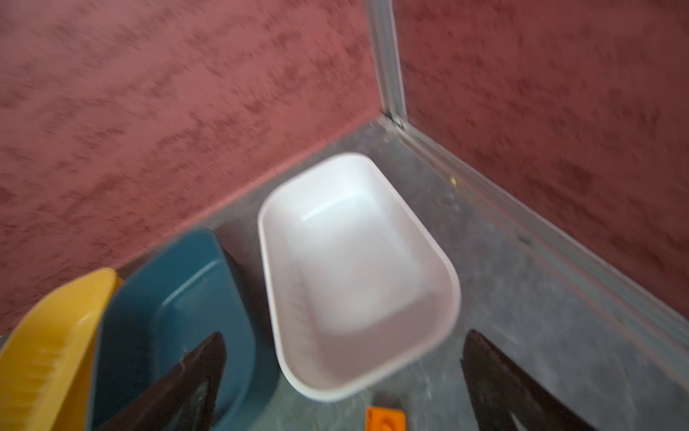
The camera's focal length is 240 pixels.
What distance lies between the white tub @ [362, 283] and the tips of the gripper, in centimetres? Leave out the unit. 19.4
